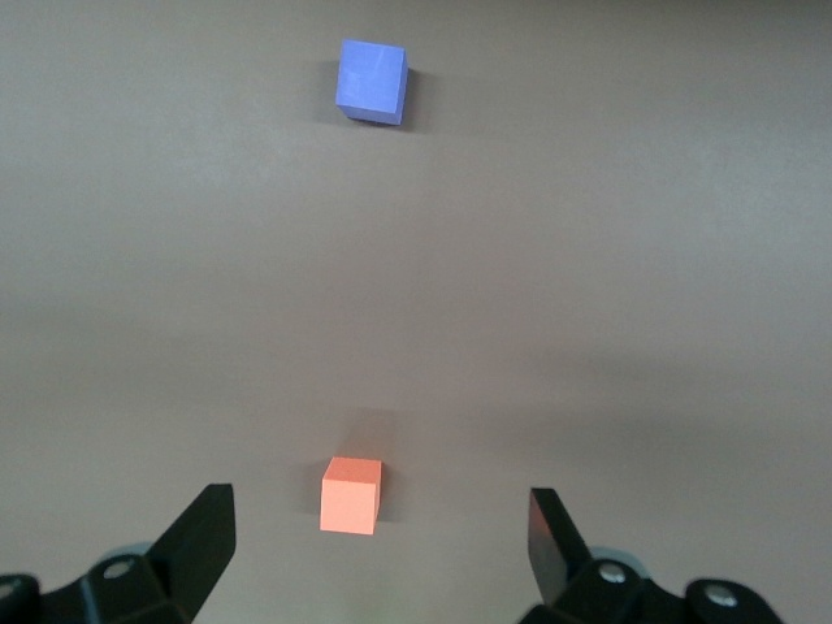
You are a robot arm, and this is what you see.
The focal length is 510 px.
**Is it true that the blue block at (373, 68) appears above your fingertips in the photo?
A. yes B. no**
A. yes

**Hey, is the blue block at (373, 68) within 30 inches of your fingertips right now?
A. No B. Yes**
B. Yes

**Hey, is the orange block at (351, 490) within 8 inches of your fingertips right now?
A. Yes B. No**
B. No

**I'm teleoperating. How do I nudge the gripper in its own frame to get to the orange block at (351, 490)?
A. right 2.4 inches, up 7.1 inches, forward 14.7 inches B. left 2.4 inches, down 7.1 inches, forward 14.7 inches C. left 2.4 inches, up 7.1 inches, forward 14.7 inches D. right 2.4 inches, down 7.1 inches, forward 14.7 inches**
B. left 2.4 inches, down 7.1 inches, forward 14.7 inches

